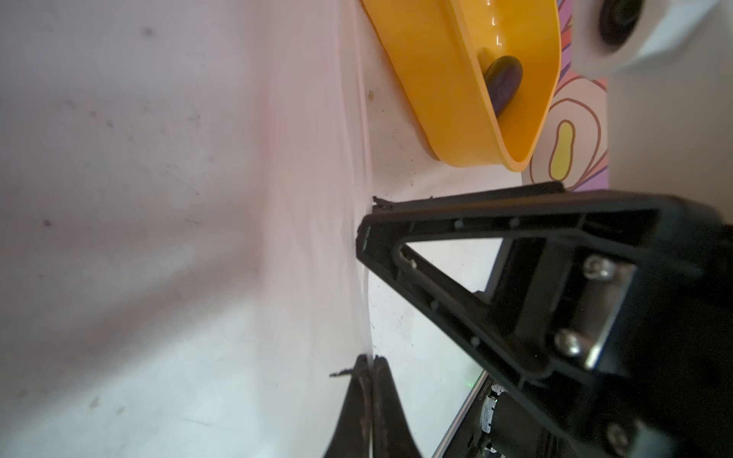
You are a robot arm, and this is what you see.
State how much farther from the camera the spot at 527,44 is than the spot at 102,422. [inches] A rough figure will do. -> ~9 inches
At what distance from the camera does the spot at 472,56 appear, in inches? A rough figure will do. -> ~6 inches
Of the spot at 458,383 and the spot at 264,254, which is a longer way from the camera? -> the spot at 458,383
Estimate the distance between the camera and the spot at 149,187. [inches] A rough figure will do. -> ~4 inches
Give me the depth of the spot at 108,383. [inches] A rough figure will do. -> ~4 inches
